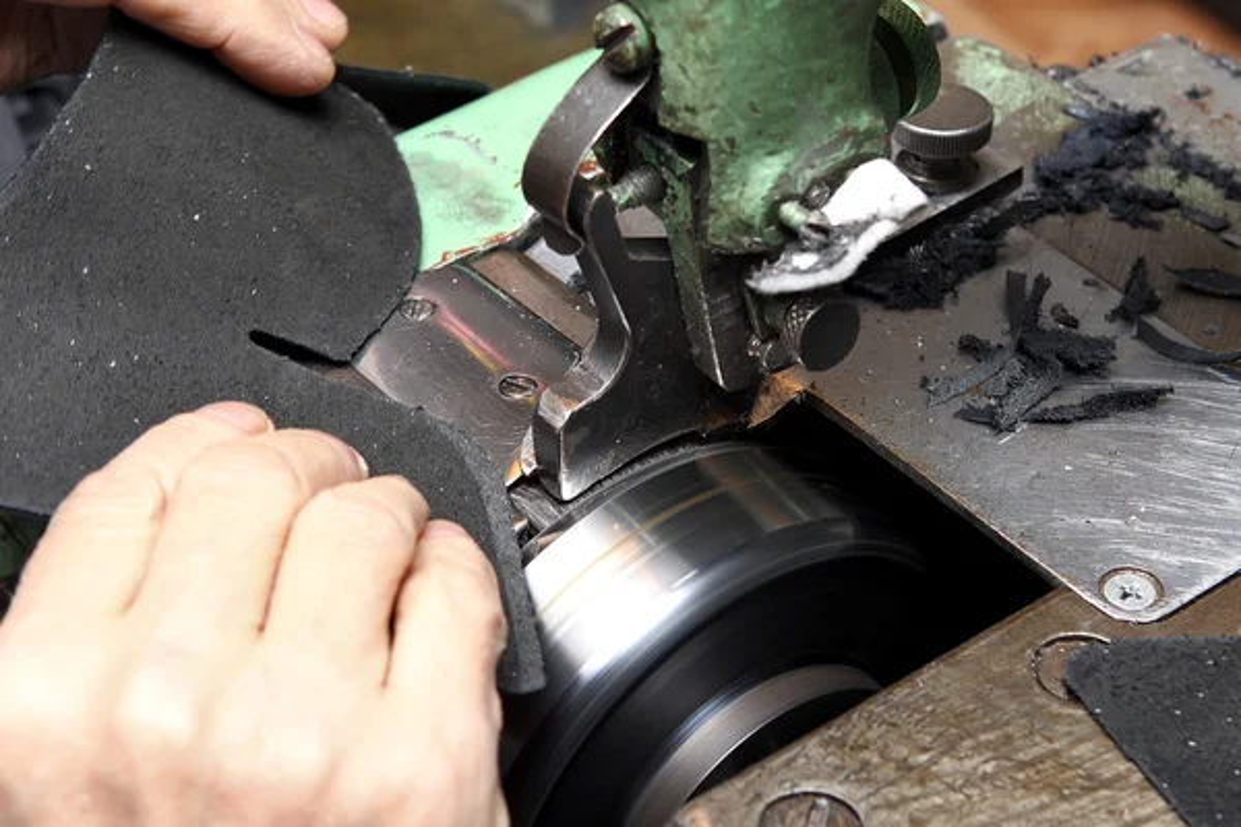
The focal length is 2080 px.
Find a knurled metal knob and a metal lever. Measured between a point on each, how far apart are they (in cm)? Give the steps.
Knurled metal knob: at (946, 139), depth ~ 46.3 cm
Metal lever: at (619, 358), depth ~ 40.4 cm
Difference in the image plane ~ 8.8 cm
Depth difference = 46.3 - 40.4 = 5.9 cm
Distance = sqrt(difference in the image plane**2 + depth difference**2) = sqrt(8.8**2 + 5.9**2) = 10.6 cm
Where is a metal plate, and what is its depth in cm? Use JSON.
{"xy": [468, 360], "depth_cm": 43.5}
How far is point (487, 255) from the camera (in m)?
0.470
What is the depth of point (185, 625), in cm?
34.0
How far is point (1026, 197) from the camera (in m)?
0.480
